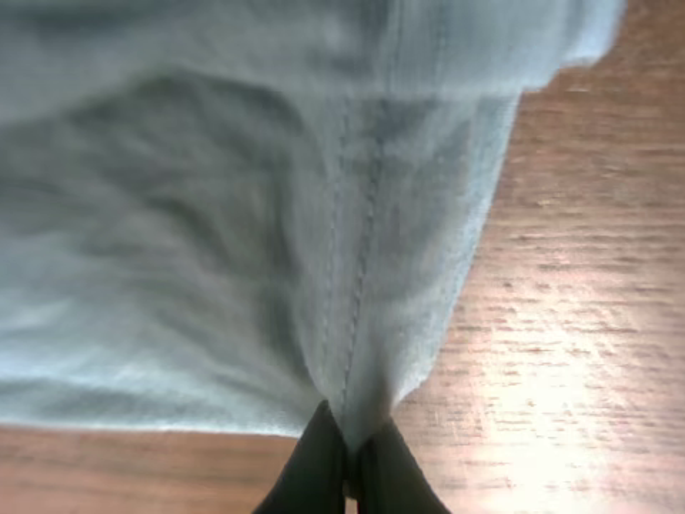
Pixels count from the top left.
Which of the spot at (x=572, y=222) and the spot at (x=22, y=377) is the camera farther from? the spot at (x=22, y=377)
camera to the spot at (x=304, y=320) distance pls approx. 92 millimeters
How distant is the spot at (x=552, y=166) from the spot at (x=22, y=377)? approx. 120 millimeters
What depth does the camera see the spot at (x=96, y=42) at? approx. 72 millimeters
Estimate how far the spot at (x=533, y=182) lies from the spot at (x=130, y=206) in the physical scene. approx. 72 millimeters
